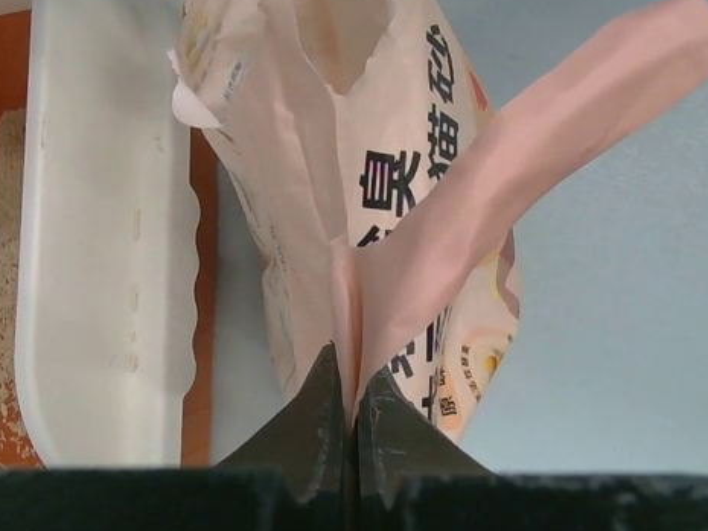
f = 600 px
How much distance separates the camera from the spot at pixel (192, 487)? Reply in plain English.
The camera sees the spot at pixel (192, 487) at a depth of 3.4 cm.
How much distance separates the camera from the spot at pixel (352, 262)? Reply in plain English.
The camera sees the spot at pixel (352, 262) at a depth of 11.0 cm.
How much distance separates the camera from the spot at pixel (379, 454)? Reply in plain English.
The camera sees the spot at pixel (379, 454) at a depth of 8.0 cm.
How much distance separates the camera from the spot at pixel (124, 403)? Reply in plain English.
The camera sees the spot at pixel (124, 403) at a depth of 31.0 cm.
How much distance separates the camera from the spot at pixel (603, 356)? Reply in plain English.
The camera sees the spot at pixel (603, 356) at a depth of 34.4 cm.
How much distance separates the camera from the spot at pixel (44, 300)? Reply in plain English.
The camera sees the spot at pixel (44, 300) at a depth of 27.5 cm.
